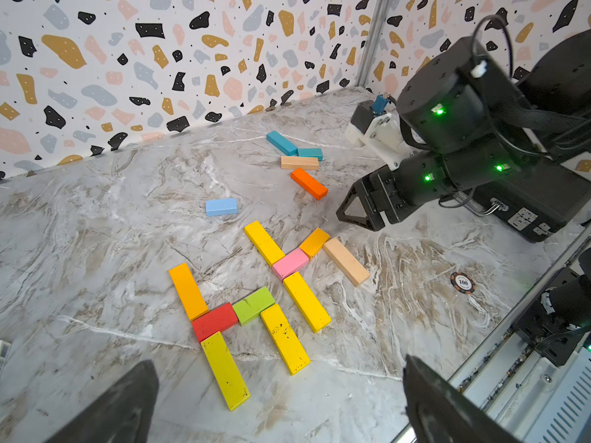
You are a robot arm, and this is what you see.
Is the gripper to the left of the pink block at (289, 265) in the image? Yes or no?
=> yes
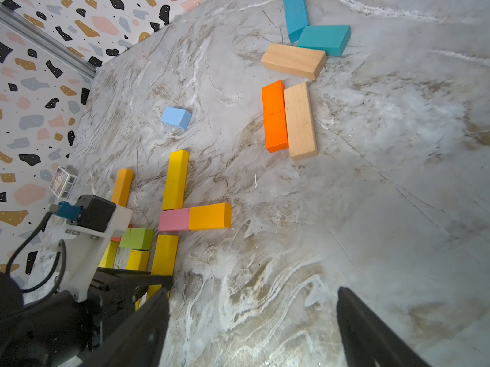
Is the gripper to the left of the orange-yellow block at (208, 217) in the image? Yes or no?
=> no
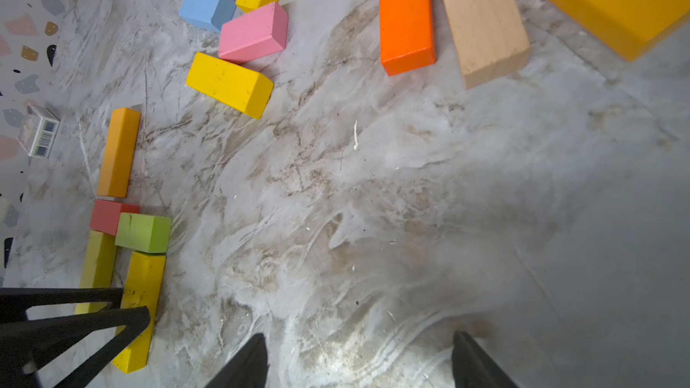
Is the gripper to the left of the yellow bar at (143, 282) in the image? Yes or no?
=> no
